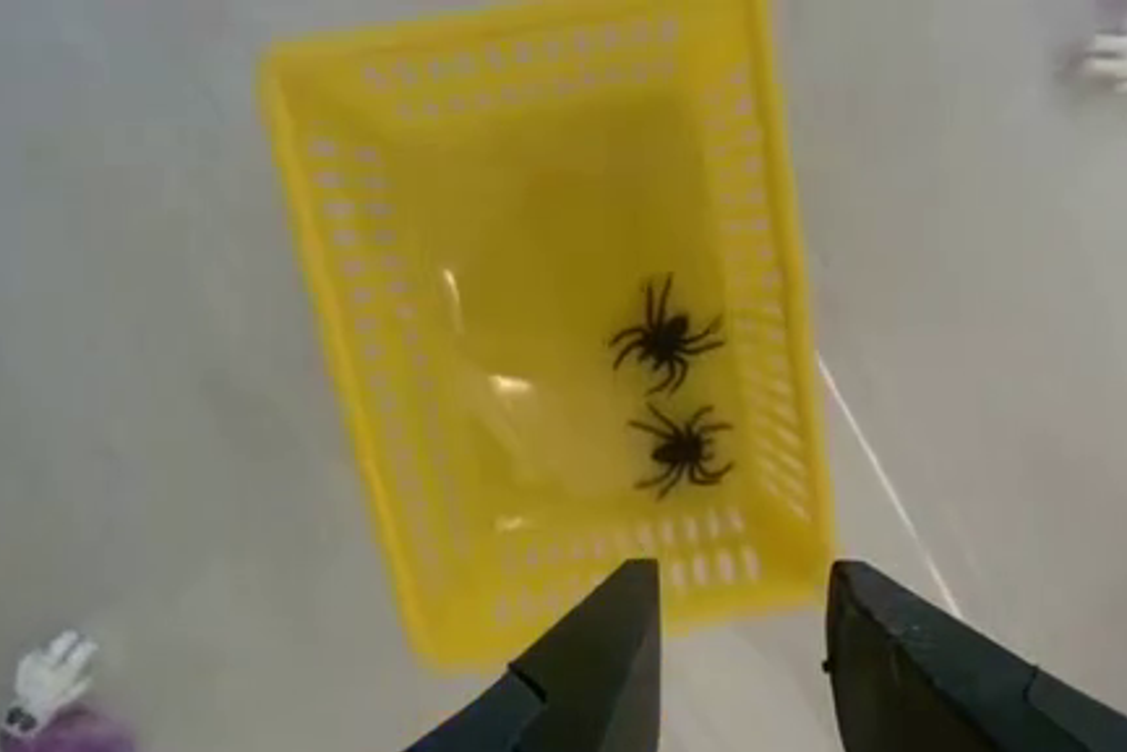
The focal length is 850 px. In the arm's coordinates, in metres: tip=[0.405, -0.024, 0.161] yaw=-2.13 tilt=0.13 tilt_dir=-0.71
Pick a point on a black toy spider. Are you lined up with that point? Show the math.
Black toy spider: pixel (663, 340)
Where the gripper would land: (708, 412)
Gap right in the picture ≈ -0.013 m
Gap up in the picture ≈ 0.021 m
Picture right, in the arm's axes = (cos(yaw), sin(yaw)) = (cos(-2.13), sin(-2.13)) = (-0.531, -0.848)
Picture up, in the arm's axes = (-sin(yaw), cos(yaw)) = (0.848, -0.531)
Move = gap right × picture right + gap up × picture up = -0.013 × (-0.531, -0.848) + 0.021 × (0.848, -0.531) = (0.025, 0.000) m
Goal = tip + move = (0.405, -0.024) + (0.025, 0.000) = (0.430, -0.024) m
Length of the move = √(0.025² + 0.000²) = 0.025 m
Lined up (within 0.02 m)? 0.025 ≥ 0.02, so no
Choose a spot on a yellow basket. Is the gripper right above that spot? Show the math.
Yellow basket: pixel (536, 147)
Where the gripper would land: (708, 412)
Gap right in the picture ≈ -0.049 m
Gap up in the picture ≈ 0.076 m
Picture right, in the arm's axes = (cos(yaw), sin(yaw)) = (cos(-2.13), sin(-2.13)) = (-0.531, -0.848)
Picture up, in the arm's axes = (-sin(yaw), cos(yaw)) = (0.848, -0.531)
Move = gap right × picture right + gap up × picture up = -0.049 × (-0.531, -0.848) + 0.076 × (0.848, -0.531) = (0.090, 0.001) m
Goal = tip + move = (0.405, -0.024) + (0.090, 0.001) = (0.495, -0.023) m
Length of the move = √(0.090² + 0.001²) = 0.090 m
Lined up (within 0.02 m)? 0.090 ≥ 0.02, so no
